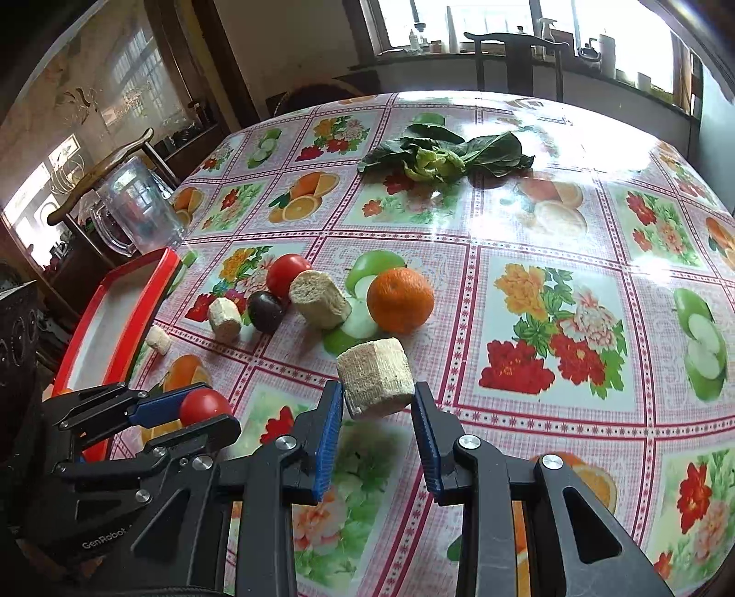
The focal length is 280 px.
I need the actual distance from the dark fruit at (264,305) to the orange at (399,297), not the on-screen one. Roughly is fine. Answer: 9 cm
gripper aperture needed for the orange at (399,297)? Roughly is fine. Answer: 4 cm
